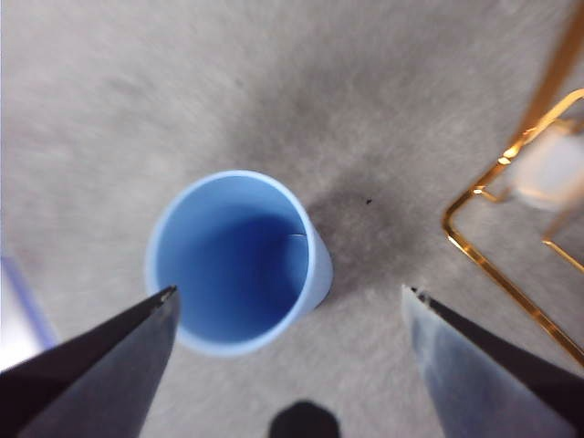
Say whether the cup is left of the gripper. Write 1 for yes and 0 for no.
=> 1
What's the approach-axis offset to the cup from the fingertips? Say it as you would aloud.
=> one hundred twenty-one millimetres
